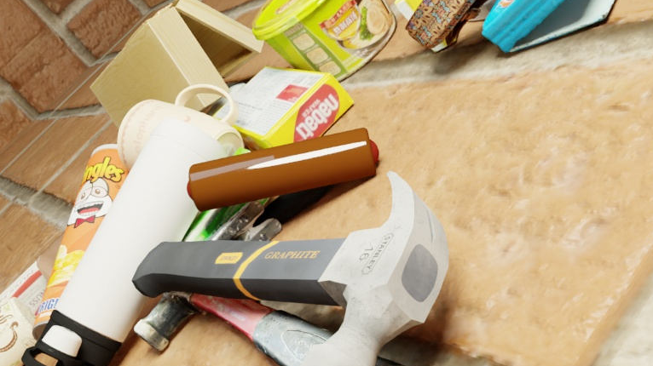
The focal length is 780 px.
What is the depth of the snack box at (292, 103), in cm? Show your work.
Edges: (234, 124), (352, 99)
Actual size parallel to the image plane ≈ 12.7 cm
Size in the image = √((352 - 234)² + (124 - 99)²) = 121 px
Distance from the camera = focal length × actual size / size in the image = 780 × 12.7 / 121 = 81.9 cm
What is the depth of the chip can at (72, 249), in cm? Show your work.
Edges: (119, 158), (34, 332)
Actual size parallel to the image plane ≈ 19.0 cm
Size in the image = √((119 - 34)² + (332 - 158)²) = 194 px
Distance from the camera = focal length × actual size / size in the image = 780 × 19.0 / 194 = 76.4 cm
